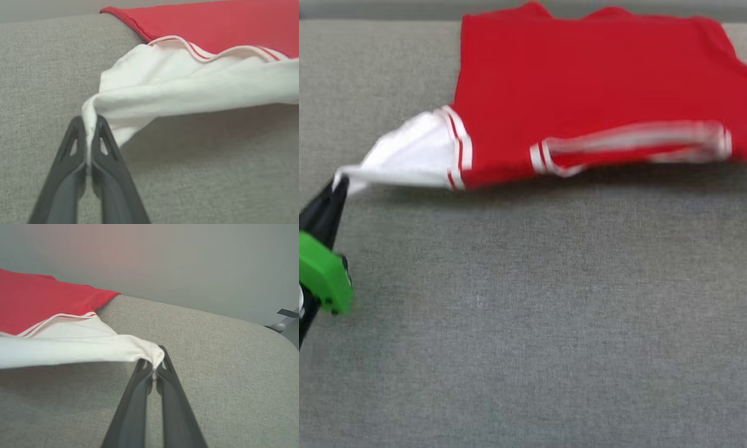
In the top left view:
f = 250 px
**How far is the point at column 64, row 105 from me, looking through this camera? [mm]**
Around 194 mm

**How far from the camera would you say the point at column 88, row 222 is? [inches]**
Around 5.8 in

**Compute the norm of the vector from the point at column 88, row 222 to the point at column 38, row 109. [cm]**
Around 9.4 cm

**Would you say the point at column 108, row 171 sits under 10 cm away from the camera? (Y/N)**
Y

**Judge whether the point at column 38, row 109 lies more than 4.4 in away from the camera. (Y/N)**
Y

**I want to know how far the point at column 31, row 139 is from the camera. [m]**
Around 0.169 m

